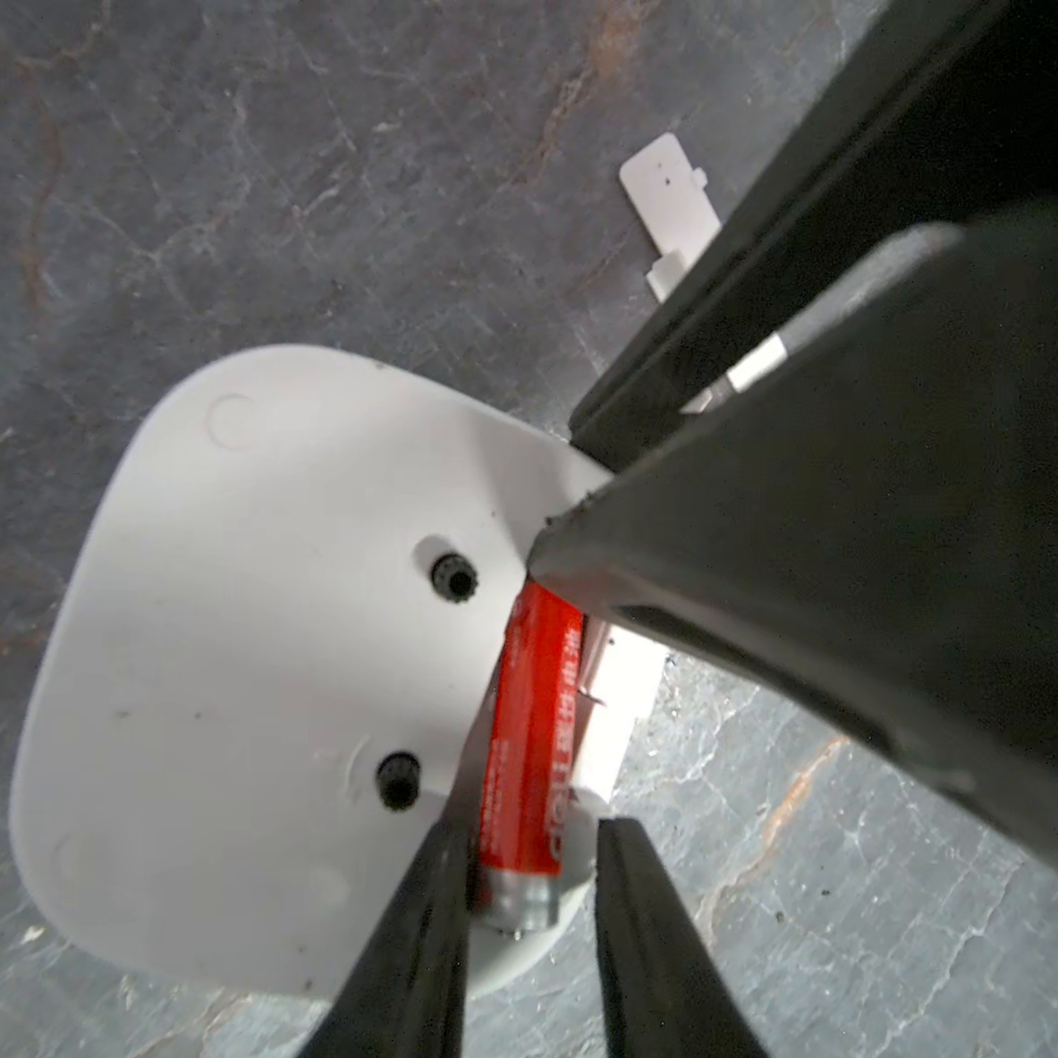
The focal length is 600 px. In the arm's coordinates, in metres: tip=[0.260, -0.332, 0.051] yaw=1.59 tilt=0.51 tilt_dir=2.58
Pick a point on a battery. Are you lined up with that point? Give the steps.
Battery: at (523, 807)
Where the gripper would land: (515, 860)
Gap right in the image: about -0.001 m
Gap up in the image: about 0.011 m
Image right, in the arm's axes = (cos(yaw), sin(yaw)) = (cos(1.59), sin(1.59)) = (-0.019, 1.000)
Image up, in the arm's axes = (-sin(yaw), cos(yaw)) = (-1.000, -0.019)
Move = gap right * image right + gap up * image up = -0.001 * (-0.019, 1.000) + 0.011 * (-1.000, -0.019) = (-0.011, -0.001) m
Target = tip + move = (0.260, -0.332) + (-0.011, -0.001) = (0.249, -0.333) m
Distance to move = sqrt((-0.011)^2 + (-0.001)^2) = 0.011 m
Lined up (within 0.02 m)? 0.011 < 0.02, so yes
